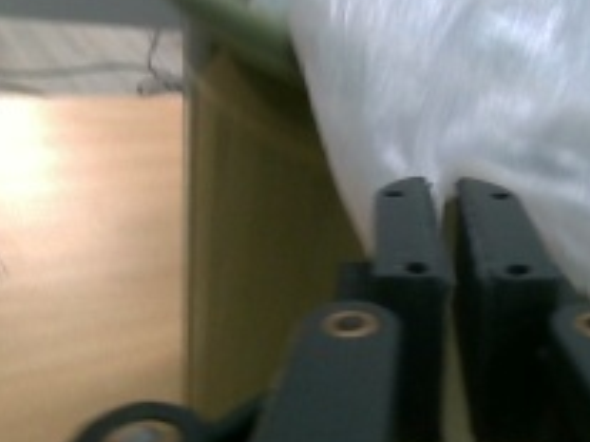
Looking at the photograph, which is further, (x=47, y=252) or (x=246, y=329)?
(x=47, y=252)

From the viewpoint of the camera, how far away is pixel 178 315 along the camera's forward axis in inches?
14.12

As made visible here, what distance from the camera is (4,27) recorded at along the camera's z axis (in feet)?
8.20

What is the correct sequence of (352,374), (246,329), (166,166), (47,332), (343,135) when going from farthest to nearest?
(166,166) → (47,332) → (246,329) → (343,135) → (352,374)

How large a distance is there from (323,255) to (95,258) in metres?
0.25

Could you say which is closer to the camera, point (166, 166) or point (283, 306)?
point (283, 306)

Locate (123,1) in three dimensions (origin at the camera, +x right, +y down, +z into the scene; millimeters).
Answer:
(-491, -647, 1973)

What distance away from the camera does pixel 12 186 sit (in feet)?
1.45

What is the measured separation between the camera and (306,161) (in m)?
0.16

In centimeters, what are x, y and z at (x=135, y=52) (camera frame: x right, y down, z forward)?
(-59.6, -64.5, 255.4)

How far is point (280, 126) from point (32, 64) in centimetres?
231.5

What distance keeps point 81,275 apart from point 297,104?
254 millimetres

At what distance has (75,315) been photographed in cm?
34.6

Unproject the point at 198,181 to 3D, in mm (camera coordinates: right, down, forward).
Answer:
(-30, -13, 207)

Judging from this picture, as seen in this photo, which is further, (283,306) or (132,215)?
(132,215)

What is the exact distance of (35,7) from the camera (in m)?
1.86

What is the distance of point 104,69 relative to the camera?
2358mm

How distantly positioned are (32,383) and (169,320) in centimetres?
7.4

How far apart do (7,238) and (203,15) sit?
0.28m

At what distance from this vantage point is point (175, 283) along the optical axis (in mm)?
382

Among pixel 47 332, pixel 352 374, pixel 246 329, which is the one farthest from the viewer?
pixel 47 332

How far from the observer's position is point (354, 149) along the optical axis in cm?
13.0
